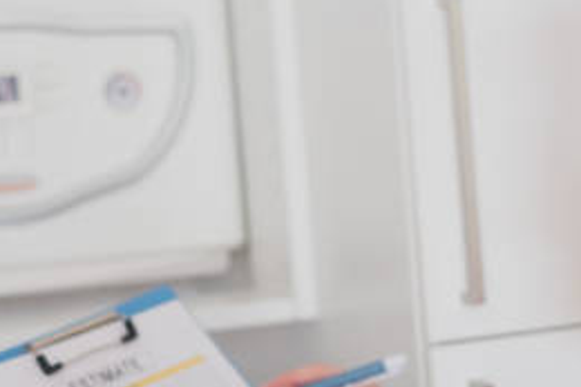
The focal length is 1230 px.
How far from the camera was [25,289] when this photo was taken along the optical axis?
4.57 ft

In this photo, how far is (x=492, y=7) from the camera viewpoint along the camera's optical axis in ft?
3.99

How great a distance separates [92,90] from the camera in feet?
4.61

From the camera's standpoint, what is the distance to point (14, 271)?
1387mm

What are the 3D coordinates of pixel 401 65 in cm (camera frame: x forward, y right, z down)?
(119, 11, -12)

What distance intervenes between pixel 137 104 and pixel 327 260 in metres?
0.28

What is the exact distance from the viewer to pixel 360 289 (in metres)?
1.32

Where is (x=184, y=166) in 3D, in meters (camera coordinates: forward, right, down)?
(1.44, -0.12, -0.03)

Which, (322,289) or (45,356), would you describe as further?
(322,289)

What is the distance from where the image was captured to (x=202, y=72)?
145cm

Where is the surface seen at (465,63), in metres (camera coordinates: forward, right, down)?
(1.21, 0.17, -0.13)

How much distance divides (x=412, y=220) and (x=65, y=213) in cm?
42

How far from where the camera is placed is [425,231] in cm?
121

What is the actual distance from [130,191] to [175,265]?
0.11m

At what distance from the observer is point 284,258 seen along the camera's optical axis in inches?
58.5

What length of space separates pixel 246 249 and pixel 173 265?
0.14 metres

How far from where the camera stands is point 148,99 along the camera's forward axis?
143 cm

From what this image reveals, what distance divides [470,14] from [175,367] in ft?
1.47

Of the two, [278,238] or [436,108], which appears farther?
[278,238]

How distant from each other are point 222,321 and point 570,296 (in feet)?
1.28

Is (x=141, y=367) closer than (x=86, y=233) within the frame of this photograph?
Yes
